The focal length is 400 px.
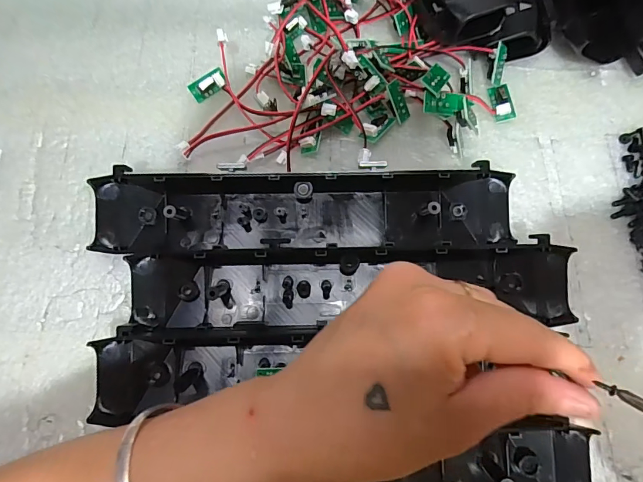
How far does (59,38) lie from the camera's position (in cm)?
31.9

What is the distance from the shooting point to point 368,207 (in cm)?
28.0

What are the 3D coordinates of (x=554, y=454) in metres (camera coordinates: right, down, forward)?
(0.133, 0.122, 0.230)

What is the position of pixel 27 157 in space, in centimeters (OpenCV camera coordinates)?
(-21.1, -6.0, 29.0)

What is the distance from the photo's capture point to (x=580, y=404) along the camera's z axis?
0.480 feet

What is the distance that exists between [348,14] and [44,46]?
23.7 cm

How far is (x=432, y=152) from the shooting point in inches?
11.65

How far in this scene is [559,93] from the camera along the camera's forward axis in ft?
1.02

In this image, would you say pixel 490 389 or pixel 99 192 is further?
pixel 99 192

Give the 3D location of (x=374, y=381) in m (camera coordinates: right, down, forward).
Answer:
(0.017, 0.046, 0.132)

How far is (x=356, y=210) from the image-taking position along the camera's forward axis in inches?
11.01

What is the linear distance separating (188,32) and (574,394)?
349mm

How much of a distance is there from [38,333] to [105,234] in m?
0.07

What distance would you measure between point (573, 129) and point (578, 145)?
0.01 meters

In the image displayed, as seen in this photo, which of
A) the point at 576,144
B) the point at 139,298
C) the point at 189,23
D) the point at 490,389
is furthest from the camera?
the point at 189,23

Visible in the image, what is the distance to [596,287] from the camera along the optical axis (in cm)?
26.7

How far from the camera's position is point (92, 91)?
1.011ft

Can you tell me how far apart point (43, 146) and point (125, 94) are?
0.07m

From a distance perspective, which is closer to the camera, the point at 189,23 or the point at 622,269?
the point at 622,269

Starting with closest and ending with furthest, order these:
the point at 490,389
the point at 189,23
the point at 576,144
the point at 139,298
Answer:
the point at 490,389 < the point at 139,298 < the point at 576,144 < the point at 189,23

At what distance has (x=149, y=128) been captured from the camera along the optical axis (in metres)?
0.30

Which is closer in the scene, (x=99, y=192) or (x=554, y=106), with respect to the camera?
(x=99, y=192)

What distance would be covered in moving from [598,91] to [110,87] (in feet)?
1.23
